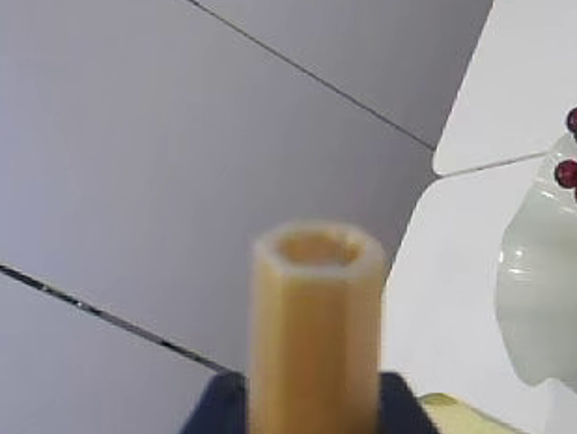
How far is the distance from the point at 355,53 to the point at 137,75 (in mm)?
318

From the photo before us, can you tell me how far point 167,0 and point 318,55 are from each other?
0.220m

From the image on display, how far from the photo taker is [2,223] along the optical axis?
1.099 meters

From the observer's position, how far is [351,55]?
4.239 feet

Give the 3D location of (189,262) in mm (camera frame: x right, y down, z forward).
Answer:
(-127, 59, 1178)

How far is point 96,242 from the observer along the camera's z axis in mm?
1136

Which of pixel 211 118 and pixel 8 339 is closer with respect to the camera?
pixel 8 339

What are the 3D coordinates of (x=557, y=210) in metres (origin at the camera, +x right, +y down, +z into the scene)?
(0.180, -0.004, 0.610)

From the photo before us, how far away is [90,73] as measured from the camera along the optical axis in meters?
1.149

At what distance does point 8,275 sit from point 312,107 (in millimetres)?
456

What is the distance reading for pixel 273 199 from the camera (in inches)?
48.31

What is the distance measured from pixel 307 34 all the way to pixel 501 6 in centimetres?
38.9

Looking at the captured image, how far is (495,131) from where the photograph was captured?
0.817m

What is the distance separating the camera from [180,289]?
1.170 meters

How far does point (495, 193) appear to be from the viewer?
2.520 feet

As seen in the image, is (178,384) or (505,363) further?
(178,384)

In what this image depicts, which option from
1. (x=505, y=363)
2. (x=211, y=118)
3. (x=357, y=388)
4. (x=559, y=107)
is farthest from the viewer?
(x=211, y=118)

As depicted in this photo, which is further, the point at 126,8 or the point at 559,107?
the point at 126,8

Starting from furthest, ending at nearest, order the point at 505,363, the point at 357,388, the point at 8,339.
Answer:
1. the point at 8,339
2. the point at 505,363
3. the point at 357,388

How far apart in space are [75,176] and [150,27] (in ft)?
0.713

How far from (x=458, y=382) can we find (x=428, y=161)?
66.4cm

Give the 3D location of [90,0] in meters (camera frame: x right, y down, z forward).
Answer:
(-0.248, -0.270, 1.155)

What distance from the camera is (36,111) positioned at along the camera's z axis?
112.1 centimetres
